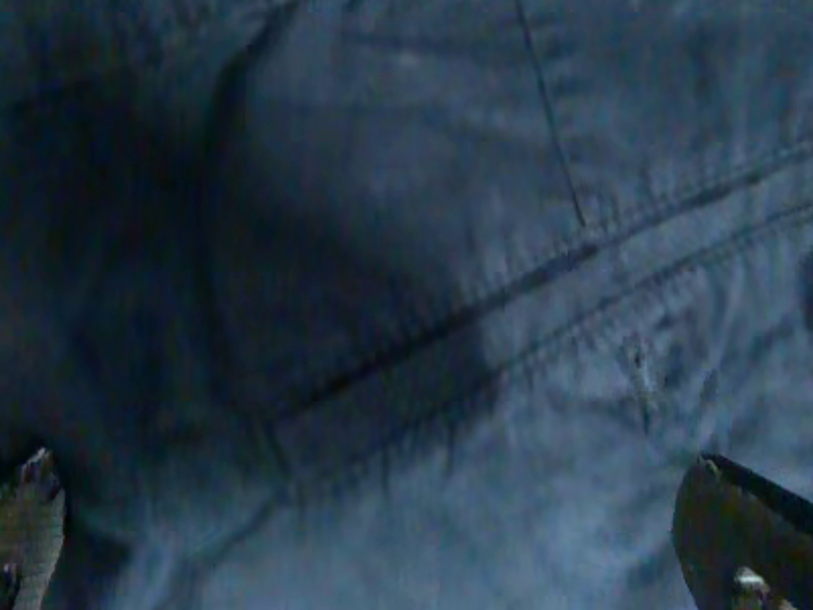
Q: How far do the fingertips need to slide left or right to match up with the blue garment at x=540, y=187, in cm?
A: 3.3 centimetres right
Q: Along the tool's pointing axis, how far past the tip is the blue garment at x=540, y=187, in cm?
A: 5.0 centimetres
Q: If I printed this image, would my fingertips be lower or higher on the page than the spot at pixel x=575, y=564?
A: higher
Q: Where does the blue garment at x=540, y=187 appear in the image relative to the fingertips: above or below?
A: above
